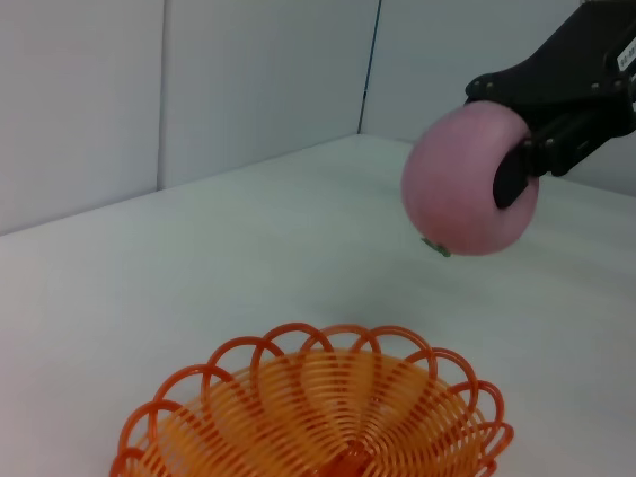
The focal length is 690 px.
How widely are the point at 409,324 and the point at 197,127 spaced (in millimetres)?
285

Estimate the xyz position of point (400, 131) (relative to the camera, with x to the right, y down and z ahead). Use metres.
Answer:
(0.102, -0.132, 0.851)

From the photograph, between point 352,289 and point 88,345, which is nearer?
point 88,345

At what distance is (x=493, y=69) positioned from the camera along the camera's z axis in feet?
2.557

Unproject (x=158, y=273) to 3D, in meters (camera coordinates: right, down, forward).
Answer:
(-0.105, 0.023, 0.451)

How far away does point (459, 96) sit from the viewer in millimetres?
806

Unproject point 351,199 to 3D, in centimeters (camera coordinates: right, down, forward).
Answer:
(3.1, -3.7, 63.6)

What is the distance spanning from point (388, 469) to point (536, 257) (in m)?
0.311

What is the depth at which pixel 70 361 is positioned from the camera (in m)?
0.348

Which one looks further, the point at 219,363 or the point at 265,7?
the point at 265,7

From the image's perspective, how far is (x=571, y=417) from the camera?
356 millimetres

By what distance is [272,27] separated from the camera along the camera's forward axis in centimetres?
64.8

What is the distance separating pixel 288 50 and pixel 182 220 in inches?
9.31

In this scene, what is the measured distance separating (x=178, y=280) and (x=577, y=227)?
0.378 metres

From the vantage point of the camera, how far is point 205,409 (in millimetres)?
281

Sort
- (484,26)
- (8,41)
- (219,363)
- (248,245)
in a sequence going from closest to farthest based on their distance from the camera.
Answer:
(219,363), (8,41), (248,245), (484,26)

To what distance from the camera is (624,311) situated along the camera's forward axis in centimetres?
47.9

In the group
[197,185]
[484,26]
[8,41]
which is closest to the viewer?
[8,41]

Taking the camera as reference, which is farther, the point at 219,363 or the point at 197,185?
the point at 197,185

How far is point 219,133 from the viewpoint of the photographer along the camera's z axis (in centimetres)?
63.4

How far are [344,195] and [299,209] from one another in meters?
0.066

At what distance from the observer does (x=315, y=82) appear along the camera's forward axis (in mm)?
744

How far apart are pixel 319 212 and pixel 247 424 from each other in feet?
1.058
